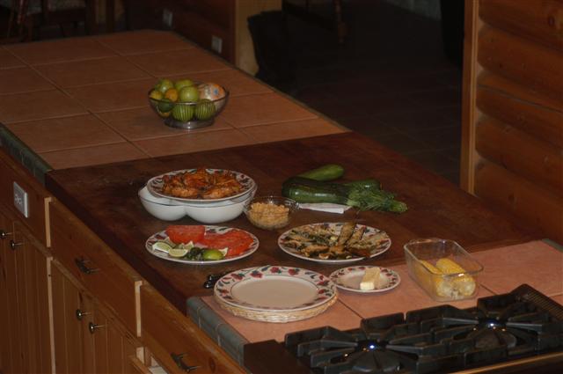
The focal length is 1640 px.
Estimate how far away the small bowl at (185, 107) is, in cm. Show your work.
Edges: (148, 98), (228, 98)
True size ≈ 22.7 cm
Size in pixels = 228 − 148 = 80 px
Depth = focal length × true size ÷ size in pixels = 1640 × 22.7 ÷ 80 = 465.4 cm
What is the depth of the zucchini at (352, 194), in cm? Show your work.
Edges: (282, 195), (407, 205)
True size ≈ 30.2 cm
Size in pixels = √((407 − 282)² + (205 − 195)²) = 125 px
Depth = focal length × true size ÷ size in pixels = 1640 × 30.2 ÷ 125 = 396.2 cm
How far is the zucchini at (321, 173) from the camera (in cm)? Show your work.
Edges: (298, 176), (343, 168)
True size ≈ 11.6 cm
Size in pixels = √((343 − 298)² + (176 − 168)²) = 46 px
Depth = focal length × true size ÷ size in pixels = 1640 × 11.6 ÷ 46 = 413.6 cm
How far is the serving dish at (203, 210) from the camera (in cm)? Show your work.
Edges: (141, 202), (245, 208)
True size ≈ 25.0 cm
Size in pixels = √((245 − 141)² + (208 − 202)²) = 104 px
Depth = focal length × true size ÷ size in pixels = 1640 × 25.0 ÷ 104 = 394.2 cm
